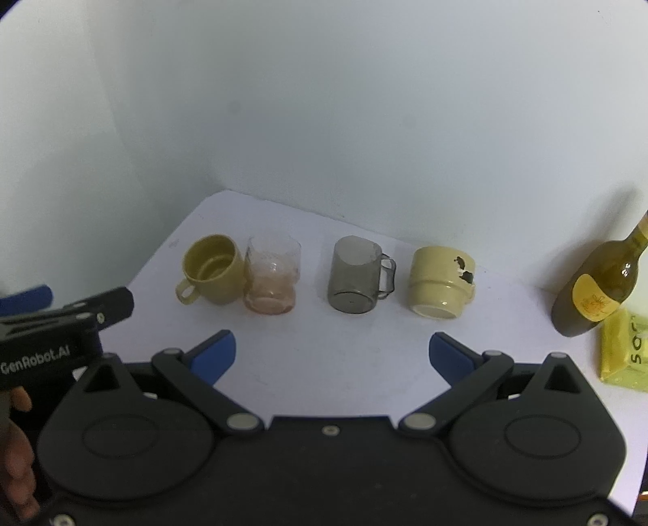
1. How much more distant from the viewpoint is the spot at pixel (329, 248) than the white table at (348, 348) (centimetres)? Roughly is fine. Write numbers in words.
ten centimetres
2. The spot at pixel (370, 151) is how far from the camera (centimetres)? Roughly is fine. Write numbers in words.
thirty-eight centimetres
